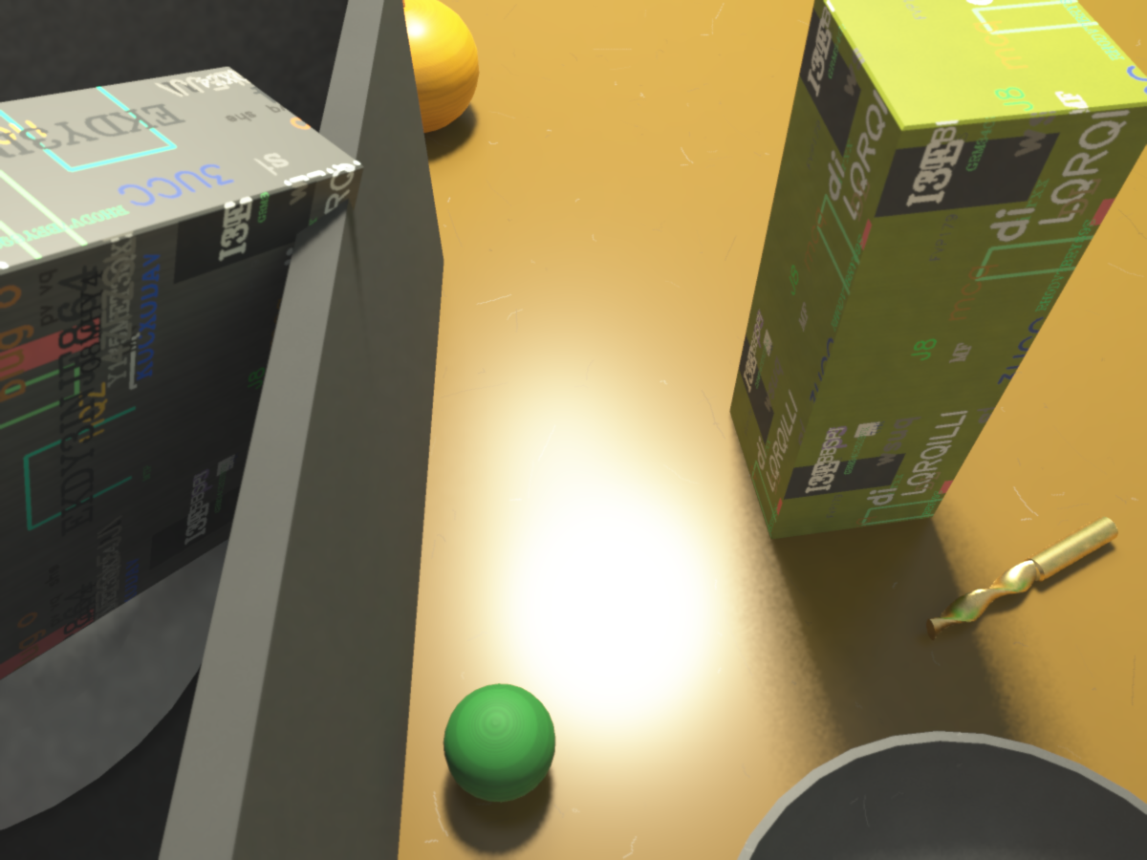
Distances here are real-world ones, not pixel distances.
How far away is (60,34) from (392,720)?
310 millimetres

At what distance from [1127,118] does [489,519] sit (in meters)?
0.27

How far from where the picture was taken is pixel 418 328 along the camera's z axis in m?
0.41

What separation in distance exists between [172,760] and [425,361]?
0.19 metres

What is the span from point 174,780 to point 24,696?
71mm

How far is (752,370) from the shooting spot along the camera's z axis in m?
0.40

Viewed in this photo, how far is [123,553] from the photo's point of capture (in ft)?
0.98

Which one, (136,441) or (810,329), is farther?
(810,329)

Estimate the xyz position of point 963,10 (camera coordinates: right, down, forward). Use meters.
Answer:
(0.113, -0.121, 0.269)

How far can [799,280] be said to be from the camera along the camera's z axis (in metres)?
0.32

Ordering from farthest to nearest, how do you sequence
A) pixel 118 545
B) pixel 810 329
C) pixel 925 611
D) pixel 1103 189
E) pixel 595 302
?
pixel 595 302
pixel 925 611
pixel 810 329
pixel 118 545
pixel 1103 189

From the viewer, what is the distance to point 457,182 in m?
0.55

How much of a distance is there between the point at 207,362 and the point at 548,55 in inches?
17.13

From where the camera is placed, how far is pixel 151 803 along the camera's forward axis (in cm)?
33.4

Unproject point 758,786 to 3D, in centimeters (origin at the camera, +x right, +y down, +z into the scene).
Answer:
(6.8, 13.0, 33.9)

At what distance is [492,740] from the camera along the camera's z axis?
1.019 feet

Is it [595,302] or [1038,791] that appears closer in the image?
[1038,791]

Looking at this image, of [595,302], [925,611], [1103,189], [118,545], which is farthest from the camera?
[595,302]

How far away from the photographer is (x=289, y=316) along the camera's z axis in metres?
0.25

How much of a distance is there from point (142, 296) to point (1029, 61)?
243 millimetres

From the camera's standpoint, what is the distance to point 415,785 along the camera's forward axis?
340 millimetres

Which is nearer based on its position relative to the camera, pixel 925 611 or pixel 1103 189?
pixel 1103 189

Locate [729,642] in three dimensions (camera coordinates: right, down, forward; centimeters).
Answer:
(6.3, 8.5, 37.3)
